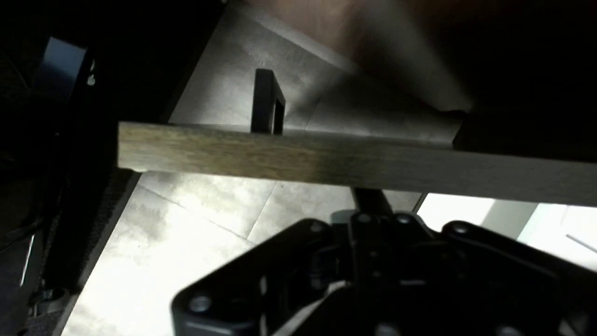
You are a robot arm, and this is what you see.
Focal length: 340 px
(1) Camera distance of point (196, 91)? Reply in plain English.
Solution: Point (196, 91) sits 0.811 m from the camera.
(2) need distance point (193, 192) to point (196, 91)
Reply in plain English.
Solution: Going straight from point (193, 192) to point (196, 91) covers 0.242 m.
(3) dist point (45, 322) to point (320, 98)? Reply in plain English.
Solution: The Euclidean distance from point (45, 322) to point (320, 98) measures 0.883 m.
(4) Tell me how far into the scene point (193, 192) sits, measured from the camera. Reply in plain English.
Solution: The distance from the camera to point (193, 192) is 0.838 m.
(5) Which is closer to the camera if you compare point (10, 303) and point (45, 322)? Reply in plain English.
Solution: Out of point (10, 303) and point (45, 322), closest to the camera is point (10, 303).
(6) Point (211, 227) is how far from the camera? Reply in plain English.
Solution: Point (211, 227) is at a depth of 0.847 m.
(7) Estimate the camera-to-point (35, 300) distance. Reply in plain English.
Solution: Seen from the camera, point (35, 300) lies at a depth of 0.759 m.
